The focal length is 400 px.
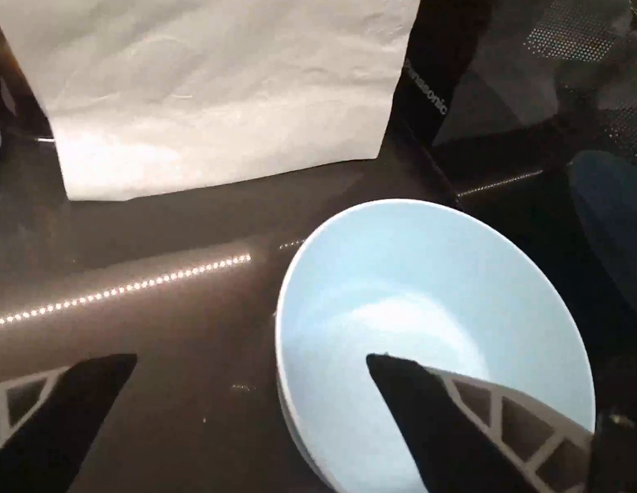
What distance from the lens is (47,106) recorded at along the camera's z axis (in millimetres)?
139

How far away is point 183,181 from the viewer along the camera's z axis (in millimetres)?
180

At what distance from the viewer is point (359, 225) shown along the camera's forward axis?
0.153 m

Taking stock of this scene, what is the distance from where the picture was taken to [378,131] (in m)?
0.215

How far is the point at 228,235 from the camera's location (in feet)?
0.583

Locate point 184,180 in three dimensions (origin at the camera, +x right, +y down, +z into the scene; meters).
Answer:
(-0.061, -0.032, 0.180)

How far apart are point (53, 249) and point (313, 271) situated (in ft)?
0.350

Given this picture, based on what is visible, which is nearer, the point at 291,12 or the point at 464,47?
the point at 291,12

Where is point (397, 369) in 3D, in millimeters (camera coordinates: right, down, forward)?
(21, 31, 103)

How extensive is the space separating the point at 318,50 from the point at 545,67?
10.5cm

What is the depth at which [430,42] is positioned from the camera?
22.2cm

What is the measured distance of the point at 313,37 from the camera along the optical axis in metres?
0.163

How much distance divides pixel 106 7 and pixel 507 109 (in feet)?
0.620

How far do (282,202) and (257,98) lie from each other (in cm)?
5.0

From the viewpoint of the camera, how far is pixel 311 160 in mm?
209

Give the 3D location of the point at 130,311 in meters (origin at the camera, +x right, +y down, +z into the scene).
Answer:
(-0.072, 0.026, 0.146)

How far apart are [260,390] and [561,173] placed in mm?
170

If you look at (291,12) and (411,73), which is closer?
(291,12)

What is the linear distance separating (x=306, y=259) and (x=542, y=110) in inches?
5.56

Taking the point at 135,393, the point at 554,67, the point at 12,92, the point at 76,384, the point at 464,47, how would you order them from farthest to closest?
the point at 464,47
the point at 554,67
the point at 12,92
the point at 135,393
the point at 76,384

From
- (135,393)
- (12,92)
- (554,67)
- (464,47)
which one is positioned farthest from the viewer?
(464,47)

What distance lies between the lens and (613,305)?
182 mm

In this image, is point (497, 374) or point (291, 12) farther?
point (497, 374)
